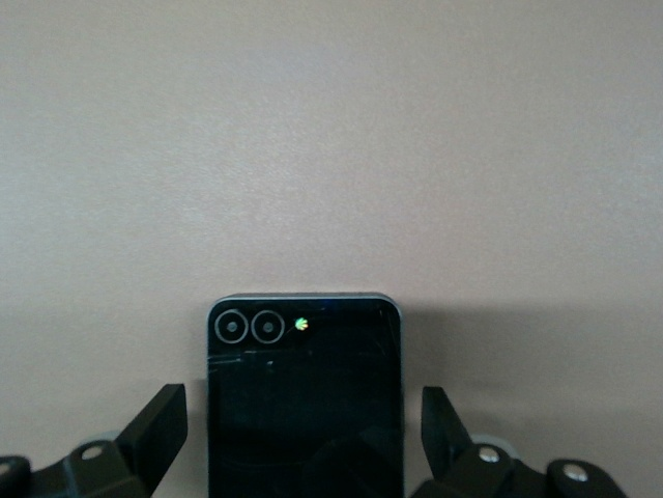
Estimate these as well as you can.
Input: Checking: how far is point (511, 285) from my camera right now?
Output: around 15.8 cm
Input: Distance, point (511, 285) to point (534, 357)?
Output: around 2.9 cm
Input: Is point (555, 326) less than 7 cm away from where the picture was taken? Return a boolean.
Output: false
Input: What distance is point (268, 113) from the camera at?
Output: around 16.3 cm
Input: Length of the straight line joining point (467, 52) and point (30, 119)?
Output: around 18.4 cm
